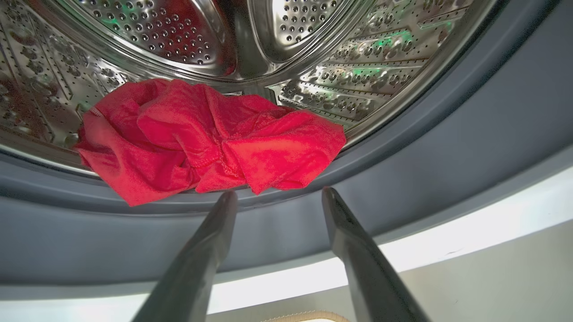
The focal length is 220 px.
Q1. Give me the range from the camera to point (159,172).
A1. 6.3 inches

